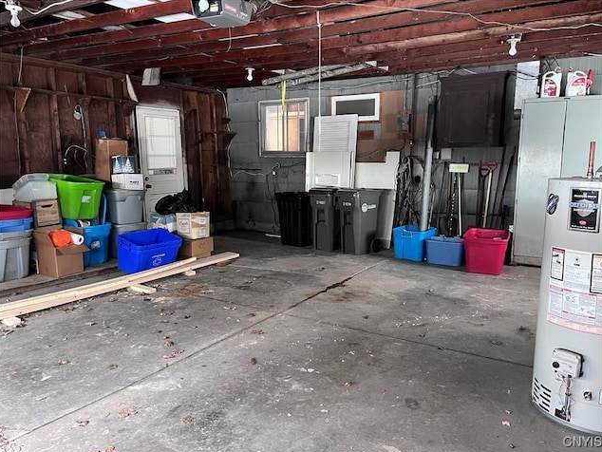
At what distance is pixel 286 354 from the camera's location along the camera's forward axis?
2.99 meters

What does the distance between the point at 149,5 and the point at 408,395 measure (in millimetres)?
3606

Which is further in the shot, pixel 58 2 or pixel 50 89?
pixel 50 89

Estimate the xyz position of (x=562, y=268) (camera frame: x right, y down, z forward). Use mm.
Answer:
(1264, 204, 2103)

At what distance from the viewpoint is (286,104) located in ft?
24.4

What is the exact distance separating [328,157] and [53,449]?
5499 millimetres

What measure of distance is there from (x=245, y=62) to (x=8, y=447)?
484 centimetres

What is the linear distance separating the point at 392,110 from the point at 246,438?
5.39m

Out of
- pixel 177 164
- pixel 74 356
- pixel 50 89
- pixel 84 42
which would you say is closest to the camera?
pixel 74 356

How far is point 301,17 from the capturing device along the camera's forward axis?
387cm

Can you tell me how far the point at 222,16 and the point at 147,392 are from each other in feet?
7.50

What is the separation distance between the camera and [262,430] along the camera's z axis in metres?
2.17

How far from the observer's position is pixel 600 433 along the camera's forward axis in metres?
2.08

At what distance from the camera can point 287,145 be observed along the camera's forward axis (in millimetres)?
7487

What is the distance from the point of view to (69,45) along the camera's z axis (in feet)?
15.9

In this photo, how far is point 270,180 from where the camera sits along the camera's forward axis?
7.76m

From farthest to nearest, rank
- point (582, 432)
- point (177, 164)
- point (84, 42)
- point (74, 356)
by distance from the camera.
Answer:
point (177, 164)
point (84, 42)
point (74, 356)
point (582, 432)

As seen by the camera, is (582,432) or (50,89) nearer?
(582,432)

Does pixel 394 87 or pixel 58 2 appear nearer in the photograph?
pixel 58 2

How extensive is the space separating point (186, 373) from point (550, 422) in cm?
206

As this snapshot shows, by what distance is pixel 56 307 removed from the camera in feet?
13.0

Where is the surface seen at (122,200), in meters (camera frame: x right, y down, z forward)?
(-2.24, -0.32, 5.46)

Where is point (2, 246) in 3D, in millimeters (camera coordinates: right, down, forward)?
(-3089, 211, 4504)
